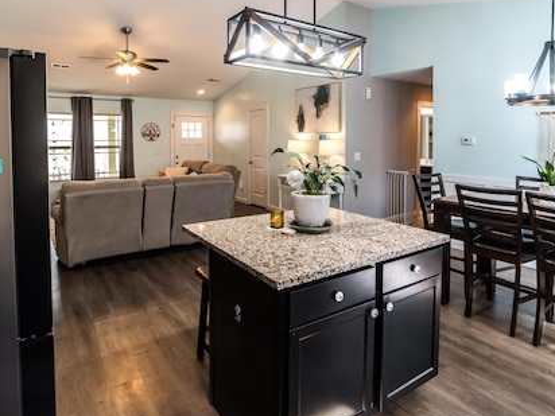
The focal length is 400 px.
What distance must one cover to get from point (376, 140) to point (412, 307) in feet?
14.8

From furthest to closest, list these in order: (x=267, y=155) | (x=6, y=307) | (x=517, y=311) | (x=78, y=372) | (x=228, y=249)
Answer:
(x=267, y=155), (x=517, y=311), (x=78, y=372), (x=228, y=249), (x=6, y=307)

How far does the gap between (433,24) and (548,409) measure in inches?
175

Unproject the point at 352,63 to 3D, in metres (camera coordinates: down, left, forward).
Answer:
(-0.82, -0.42, 2.29)

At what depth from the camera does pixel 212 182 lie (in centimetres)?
484

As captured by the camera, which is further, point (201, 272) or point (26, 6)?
point (26, 6)

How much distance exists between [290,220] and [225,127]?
23.2ft

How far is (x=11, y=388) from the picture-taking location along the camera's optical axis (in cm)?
136

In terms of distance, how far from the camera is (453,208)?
3.19 meters

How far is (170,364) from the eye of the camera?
2.40 meters

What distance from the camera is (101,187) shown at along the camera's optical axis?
400 cm

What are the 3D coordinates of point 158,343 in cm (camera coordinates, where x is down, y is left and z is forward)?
(90, 80, 263)

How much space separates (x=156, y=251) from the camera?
15.6 feet

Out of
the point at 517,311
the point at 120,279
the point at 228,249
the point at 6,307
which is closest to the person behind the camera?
the point at 6,307

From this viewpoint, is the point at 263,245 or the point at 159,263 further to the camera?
the point at 159,263

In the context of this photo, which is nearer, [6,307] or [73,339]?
[6,307]

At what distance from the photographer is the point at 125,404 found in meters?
2.03

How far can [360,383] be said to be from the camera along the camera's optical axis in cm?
174

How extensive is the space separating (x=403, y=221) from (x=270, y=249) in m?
4.89

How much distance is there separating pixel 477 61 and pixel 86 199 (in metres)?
4.56

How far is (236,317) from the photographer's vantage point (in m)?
1.70

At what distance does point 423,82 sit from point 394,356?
5.74 meters

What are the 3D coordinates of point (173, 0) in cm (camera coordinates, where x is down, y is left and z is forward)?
(-258, 131, 488)
